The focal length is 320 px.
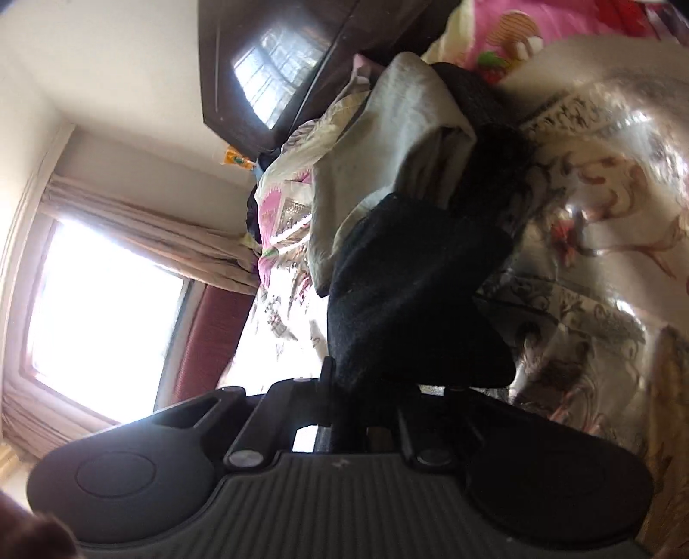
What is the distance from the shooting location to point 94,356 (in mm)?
2052

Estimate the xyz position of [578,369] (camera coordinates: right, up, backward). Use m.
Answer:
(0.096, -0.032, -0.100)

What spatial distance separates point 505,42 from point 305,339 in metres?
0.50

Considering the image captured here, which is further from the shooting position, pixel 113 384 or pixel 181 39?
pixel 113 384

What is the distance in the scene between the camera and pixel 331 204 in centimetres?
32.0

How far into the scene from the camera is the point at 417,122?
0.18 m

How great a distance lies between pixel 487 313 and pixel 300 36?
0.76m

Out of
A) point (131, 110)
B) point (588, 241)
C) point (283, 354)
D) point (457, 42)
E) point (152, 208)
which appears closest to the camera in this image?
point (588, 241)

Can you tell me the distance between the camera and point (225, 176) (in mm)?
2165

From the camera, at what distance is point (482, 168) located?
0.19 metres

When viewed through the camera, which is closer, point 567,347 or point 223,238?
point 567,347

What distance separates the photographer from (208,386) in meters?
2.11

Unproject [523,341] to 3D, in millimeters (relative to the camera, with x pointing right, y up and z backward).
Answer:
(95, -27, -145)

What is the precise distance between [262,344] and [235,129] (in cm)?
97.3

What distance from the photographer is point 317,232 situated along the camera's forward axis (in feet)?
1.01

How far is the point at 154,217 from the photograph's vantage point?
2011mm

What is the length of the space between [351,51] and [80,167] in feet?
8.33

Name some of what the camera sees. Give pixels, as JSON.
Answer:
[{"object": "pale folded clothes", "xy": [388, 164]}, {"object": "pants", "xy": [409, 301]}]
